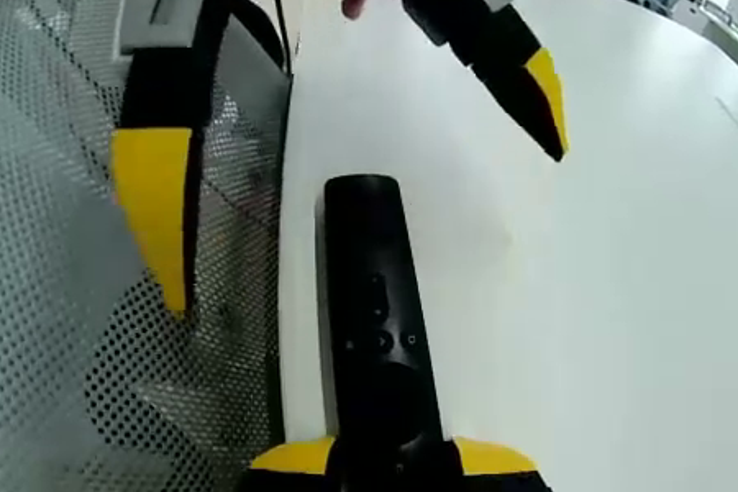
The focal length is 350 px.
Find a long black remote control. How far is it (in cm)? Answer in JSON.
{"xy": [391, 435], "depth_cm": 11.6}
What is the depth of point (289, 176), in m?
0.186
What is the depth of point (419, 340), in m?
0.136
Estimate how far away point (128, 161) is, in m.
0.061
